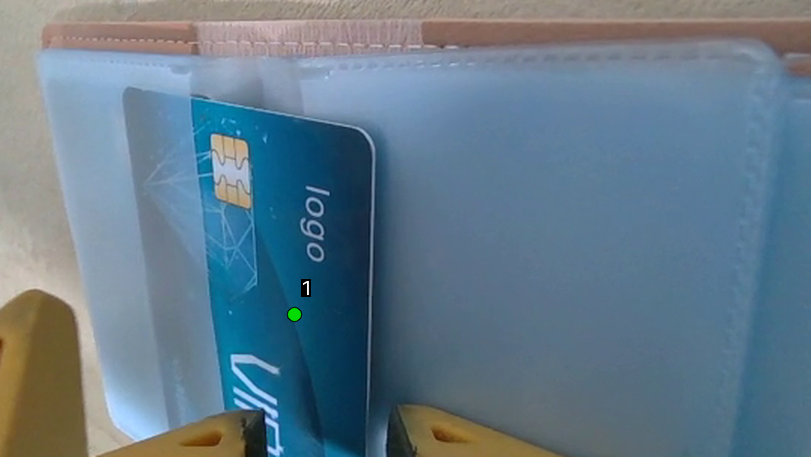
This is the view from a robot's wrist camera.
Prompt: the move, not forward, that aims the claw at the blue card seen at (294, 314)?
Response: left 0.6 cm; up 1.7 cm

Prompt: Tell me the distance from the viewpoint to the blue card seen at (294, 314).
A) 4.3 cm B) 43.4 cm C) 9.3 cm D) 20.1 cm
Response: C

